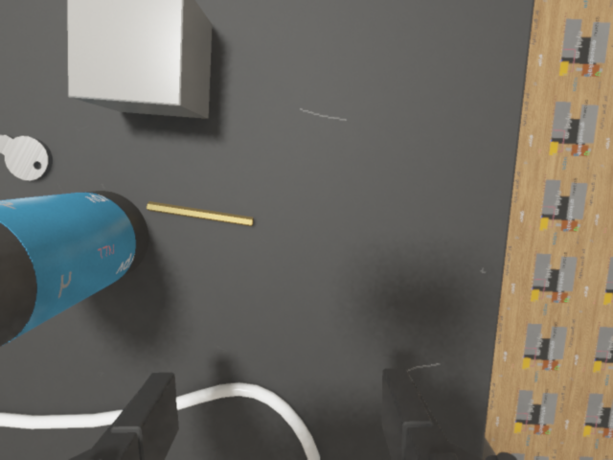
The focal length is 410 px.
Gripper fingertips — closer to the key or the driver bit?
Options: the key | the driver bit

the driver bit

what correction lines the end effector up with point (363, 137)? horizontal and vertical
Options: right 36 millimetres / up 96 millimetres | left 36 millimetres / down 96 millimetres | left 36 millimetres / up 96 millimetres | right 36 millimetres / down 96 millimetres

right 36 millimetres / up 96 millimetres

closest to fingertips? the cube / point (207, 161)
Options: point (207, 161) | the cube

point (207, 161)

Do we move right or left to line up with point (137, 309)?
Options: right | left

left

Teleop check — nudging the hand 100 millimetres forward, would it still be short of point (137, 309)?
Options: No | Yes

No

How far forward must the end effector still travel before its fingertips draw even with point (363, 137)?
Options: 54 millimetres | 113 millimetres | 239 millimetres

54 millimetres

